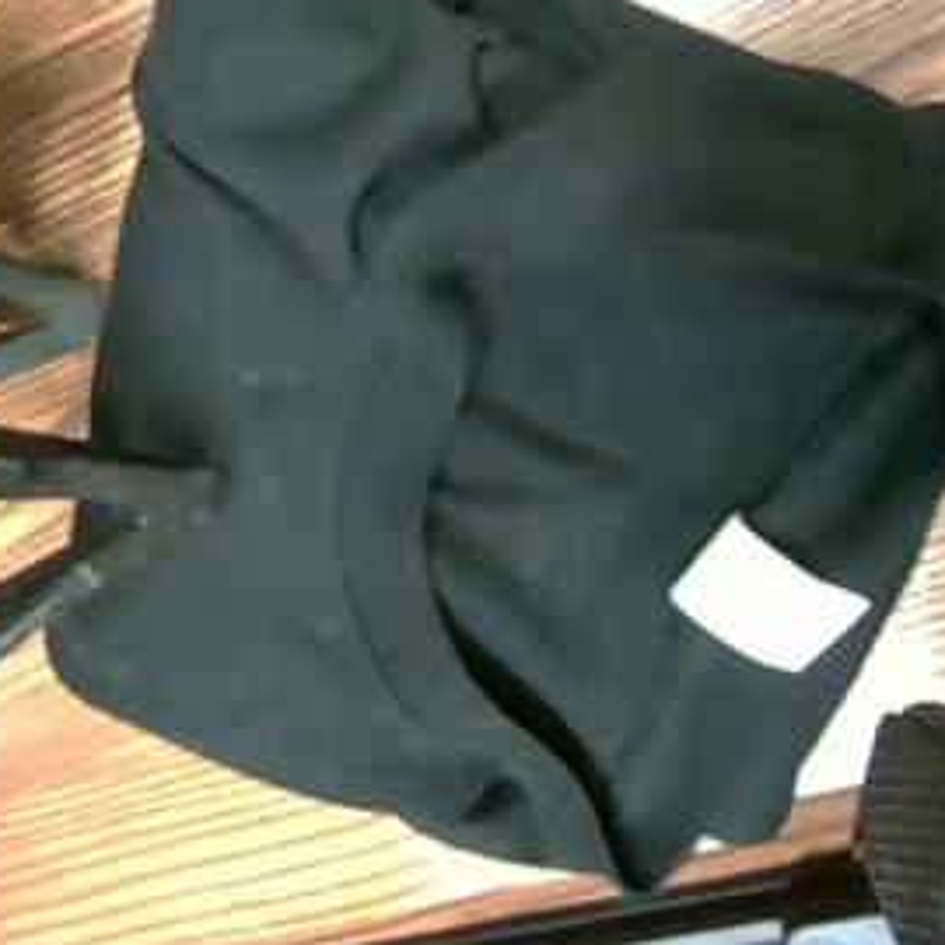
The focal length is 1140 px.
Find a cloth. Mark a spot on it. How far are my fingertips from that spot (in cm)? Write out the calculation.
Where the fingertips would meet: at (330, 762), depth ≈ 9.5 cm
Cloth: at (565, 264), depth ≈ 25.8 cm
Ahead = object depth - fingertip depth = 25.8 - 9.5 = 16.3 cm
Right of the fingertips ≈ 5.3 cm
Down from the fingertips ≈ -5.3 cm
Straight-line distance = sqrt(ahead^2 + right^2 + down^2) = sqrt(16.3^2 + 5.3^2 + (-5.3)^2) = 17.9 cm
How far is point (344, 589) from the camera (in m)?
0.30
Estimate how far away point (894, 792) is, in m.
0.09
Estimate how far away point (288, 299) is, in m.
0.28
